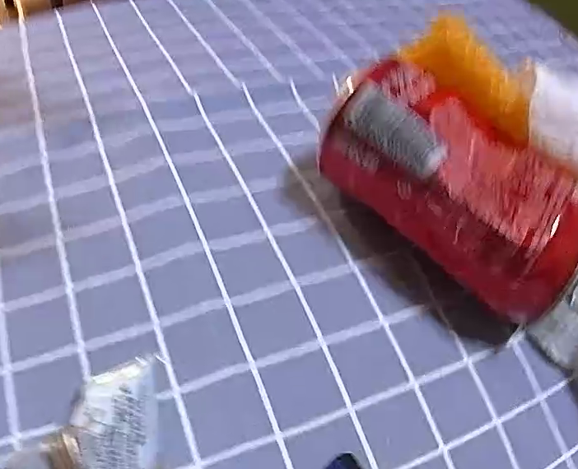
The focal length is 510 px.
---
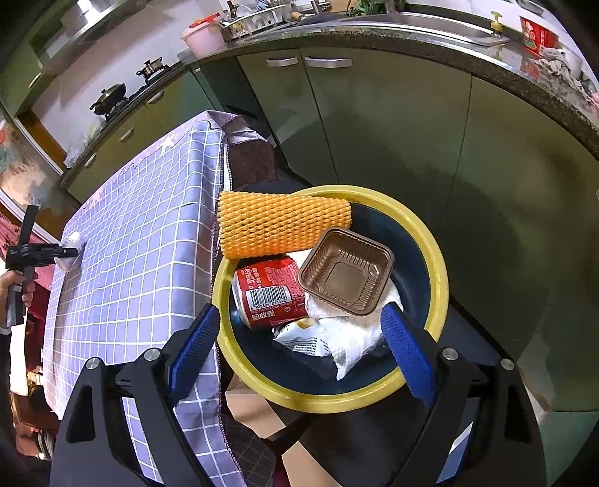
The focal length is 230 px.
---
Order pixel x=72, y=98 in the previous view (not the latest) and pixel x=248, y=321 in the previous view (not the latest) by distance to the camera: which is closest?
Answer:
Pixel x=248, y=321 in the previous view (not the latest)
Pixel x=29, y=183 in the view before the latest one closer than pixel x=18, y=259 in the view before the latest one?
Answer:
No
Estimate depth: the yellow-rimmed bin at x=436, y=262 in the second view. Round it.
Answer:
18 centimeters
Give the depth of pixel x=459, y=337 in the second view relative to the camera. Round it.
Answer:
63 centimeters
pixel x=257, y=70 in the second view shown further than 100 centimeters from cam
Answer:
No
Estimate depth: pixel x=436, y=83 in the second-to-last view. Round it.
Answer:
19 centimeters
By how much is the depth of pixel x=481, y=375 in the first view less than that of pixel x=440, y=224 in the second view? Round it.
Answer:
31 centimeters
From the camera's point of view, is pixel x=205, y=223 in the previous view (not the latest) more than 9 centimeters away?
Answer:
Yes
